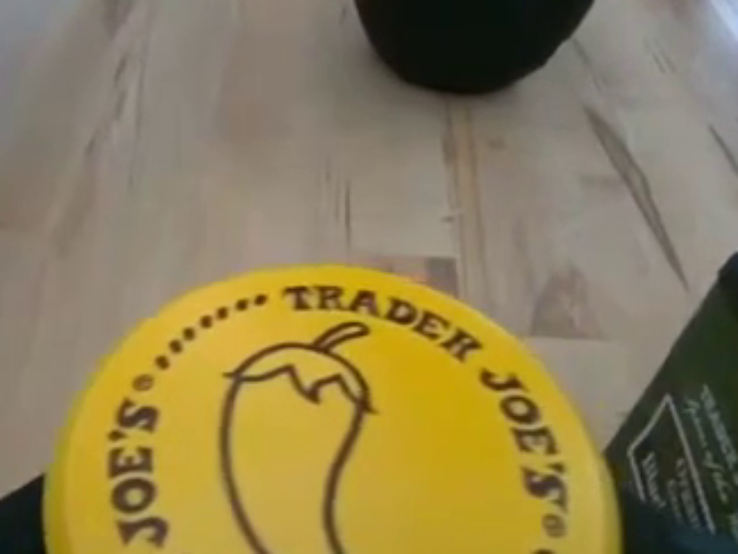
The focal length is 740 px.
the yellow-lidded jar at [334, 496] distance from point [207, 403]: 15 millimeters
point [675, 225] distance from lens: 268 millimeters
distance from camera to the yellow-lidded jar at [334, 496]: 61 millimeters
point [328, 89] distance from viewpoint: 311 millimeters
